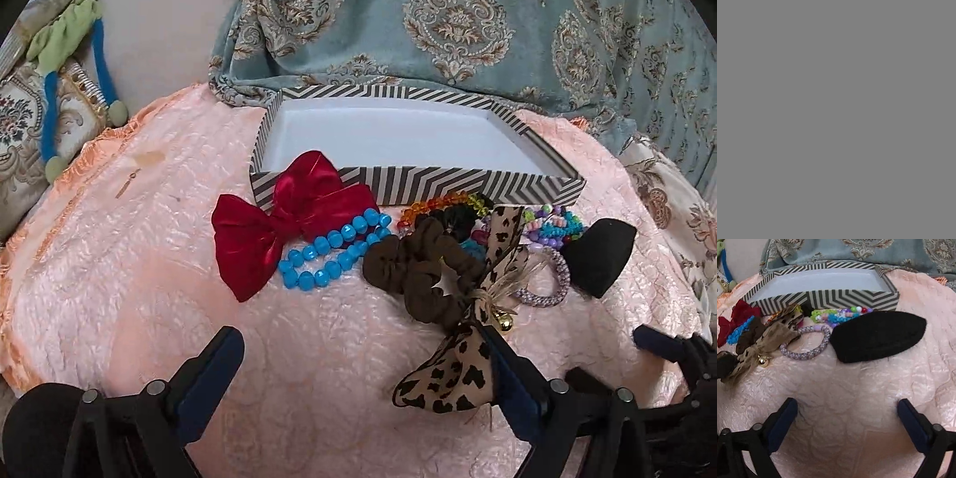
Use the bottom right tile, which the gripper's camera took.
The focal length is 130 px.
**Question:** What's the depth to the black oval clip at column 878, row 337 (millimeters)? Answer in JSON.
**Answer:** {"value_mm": 122}

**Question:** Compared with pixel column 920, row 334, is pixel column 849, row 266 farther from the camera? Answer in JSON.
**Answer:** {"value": true}

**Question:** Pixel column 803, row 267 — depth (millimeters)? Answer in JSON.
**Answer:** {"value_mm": 326}

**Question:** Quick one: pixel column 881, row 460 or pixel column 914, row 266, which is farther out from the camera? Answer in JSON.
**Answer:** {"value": "pixel column 914, row 266"}

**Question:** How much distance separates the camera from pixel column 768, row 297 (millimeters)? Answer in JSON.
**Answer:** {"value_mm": 188}

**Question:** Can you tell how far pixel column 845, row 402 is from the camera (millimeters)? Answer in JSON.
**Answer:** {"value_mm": 109}

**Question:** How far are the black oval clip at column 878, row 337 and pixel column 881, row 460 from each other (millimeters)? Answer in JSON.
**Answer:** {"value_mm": 113}

